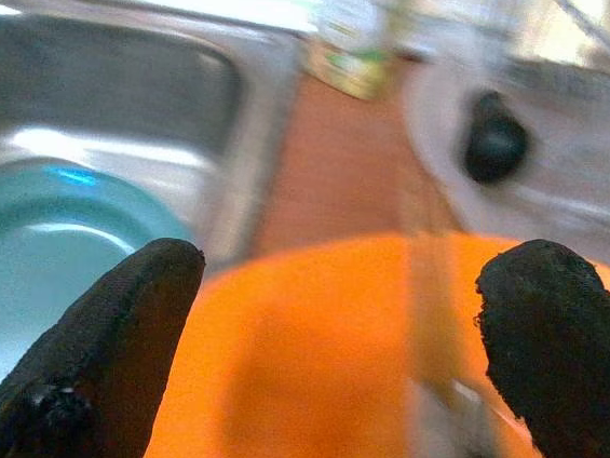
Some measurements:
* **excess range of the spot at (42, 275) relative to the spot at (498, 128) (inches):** 3.1
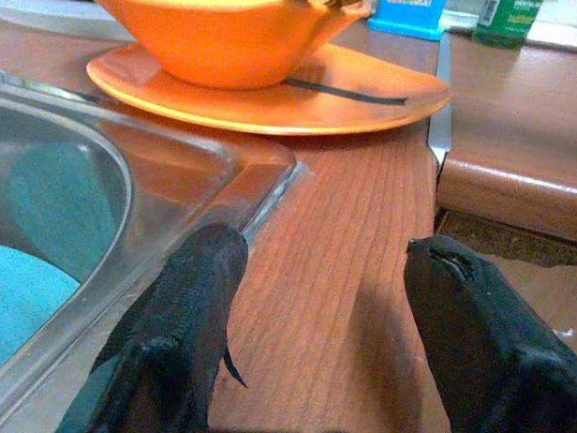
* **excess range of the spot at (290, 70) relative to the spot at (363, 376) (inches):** 5.8
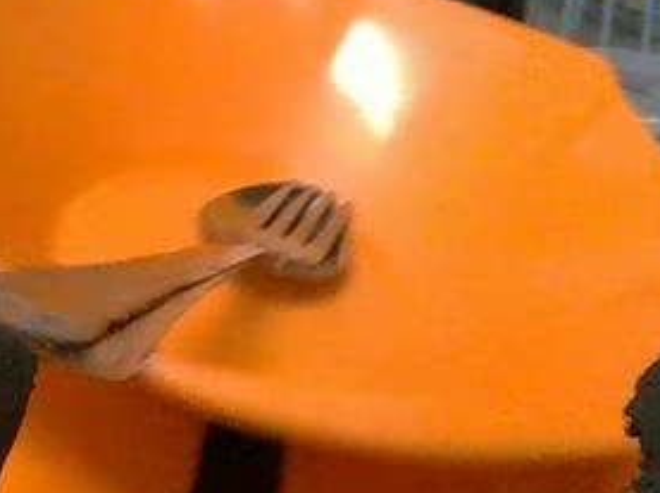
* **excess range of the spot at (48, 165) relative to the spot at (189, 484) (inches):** 1.9
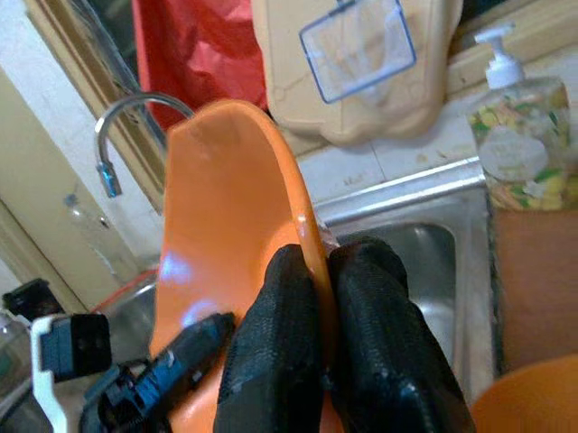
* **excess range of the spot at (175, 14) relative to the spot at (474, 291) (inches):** 12.2
